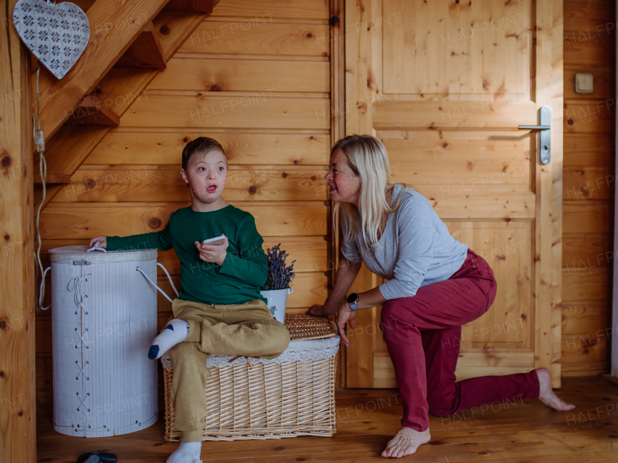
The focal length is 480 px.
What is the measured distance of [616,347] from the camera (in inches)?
86.8

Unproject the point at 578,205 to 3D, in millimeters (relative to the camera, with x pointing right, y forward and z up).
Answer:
(1284, 2277, 124)

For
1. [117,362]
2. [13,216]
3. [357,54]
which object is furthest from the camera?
[357,54]

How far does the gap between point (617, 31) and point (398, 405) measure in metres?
1.95

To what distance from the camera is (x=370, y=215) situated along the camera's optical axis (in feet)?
5.41

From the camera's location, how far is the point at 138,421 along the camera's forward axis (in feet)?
5.66

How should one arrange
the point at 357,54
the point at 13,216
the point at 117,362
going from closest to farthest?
1. the point at 13,216
2. the point at 117,362
3. the point at 357,54

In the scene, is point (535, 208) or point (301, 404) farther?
point (535, 208)

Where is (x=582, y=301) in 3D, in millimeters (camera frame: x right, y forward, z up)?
(1318, 2300, -337)

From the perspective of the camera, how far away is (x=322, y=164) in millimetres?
2082

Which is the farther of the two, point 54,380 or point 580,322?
point 580,322

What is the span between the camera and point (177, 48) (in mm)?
2009

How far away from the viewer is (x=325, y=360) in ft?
5.54

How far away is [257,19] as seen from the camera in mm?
2044

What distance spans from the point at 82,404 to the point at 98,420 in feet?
0.26

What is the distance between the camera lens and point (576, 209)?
89.6 inches

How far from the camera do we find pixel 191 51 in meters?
2.02

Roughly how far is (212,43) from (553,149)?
155 centimetres

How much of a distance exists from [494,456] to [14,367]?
1.47 m

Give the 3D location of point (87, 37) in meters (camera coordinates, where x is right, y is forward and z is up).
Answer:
(-0.64, 1.39, 0.56)

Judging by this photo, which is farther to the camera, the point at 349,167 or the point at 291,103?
the point at 291,103

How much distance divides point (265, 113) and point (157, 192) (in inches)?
22.3

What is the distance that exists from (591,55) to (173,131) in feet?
6.43
